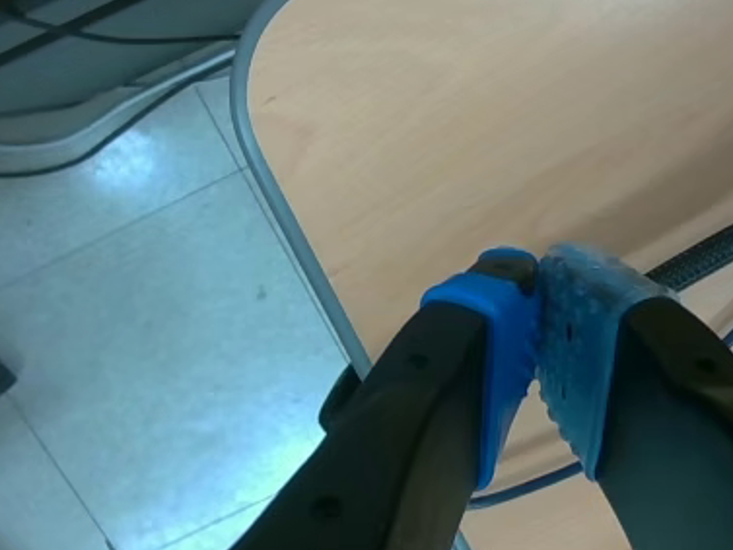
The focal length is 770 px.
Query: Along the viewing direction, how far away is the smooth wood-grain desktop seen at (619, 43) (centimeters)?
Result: 30.0 cm.
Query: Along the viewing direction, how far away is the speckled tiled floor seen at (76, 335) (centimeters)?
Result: 115.2 cm.
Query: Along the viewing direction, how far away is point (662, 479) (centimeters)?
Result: 9.0 cm.
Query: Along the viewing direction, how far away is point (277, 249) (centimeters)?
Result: 110.7 cm.
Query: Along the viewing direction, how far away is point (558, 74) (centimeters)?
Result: 30.5 cm.
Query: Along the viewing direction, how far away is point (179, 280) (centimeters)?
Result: 112.4 cm.
